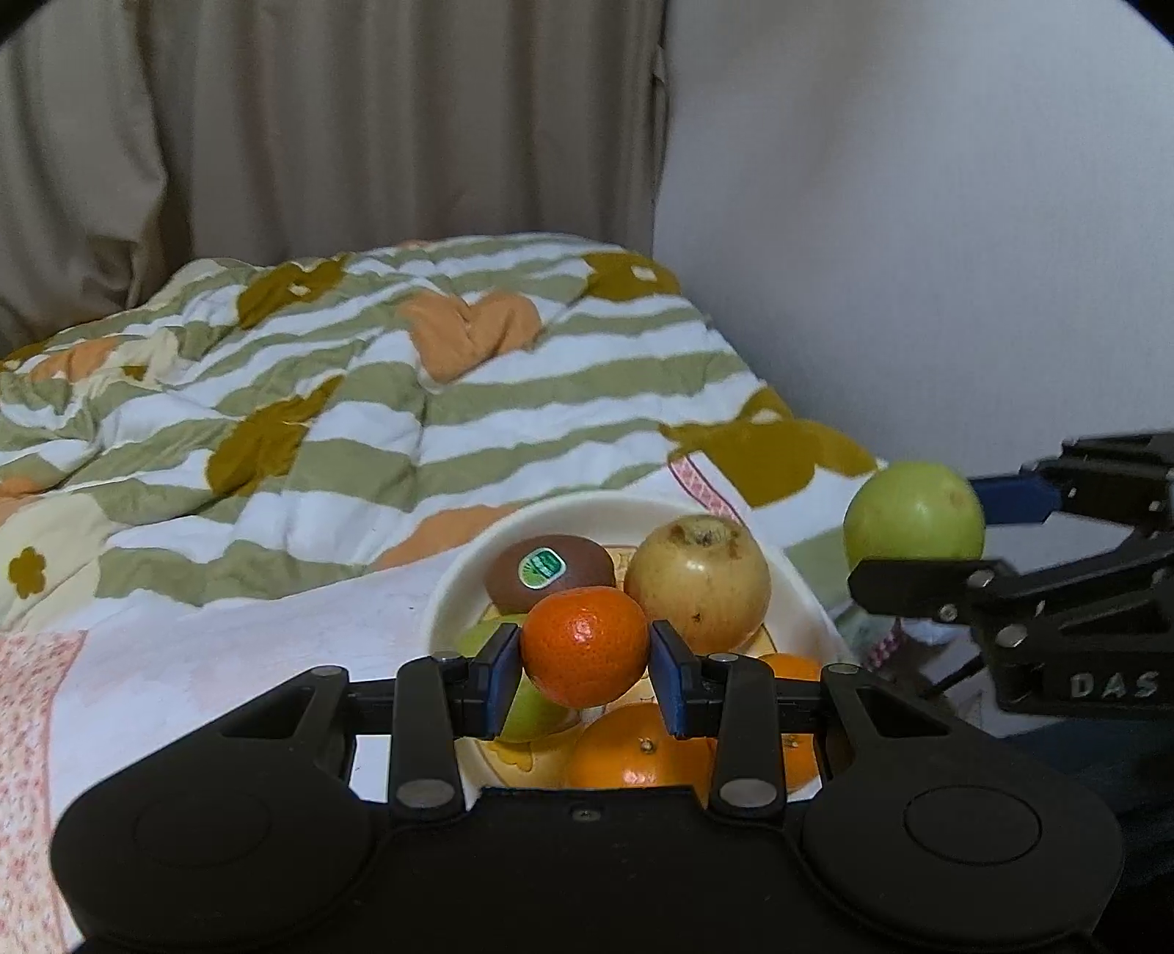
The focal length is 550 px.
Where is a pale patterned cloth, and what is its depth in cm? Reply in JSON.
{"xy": [221, 661], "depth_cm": 24.7}
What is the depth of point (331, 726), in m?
0.08
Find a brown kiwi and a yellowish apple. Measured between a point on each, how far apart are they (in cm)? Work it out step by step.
Brown kiwi: pixel (549, 563), depth: about 25.5 cm
Yellowish apple: pixel (698, 580), depth: about 24.1 cm
Difference across the image: about 6.8 cm
Depth difference = 25.5 - 24.1 = 1.4 cm
Distance = sqrt(difference across the image^2 + depth difference^2) = sqrt(6.8^2 + 1.4^2) = 6.9 cm
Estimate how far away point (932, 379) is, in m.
0.65
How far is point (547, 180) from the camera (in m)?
1.18
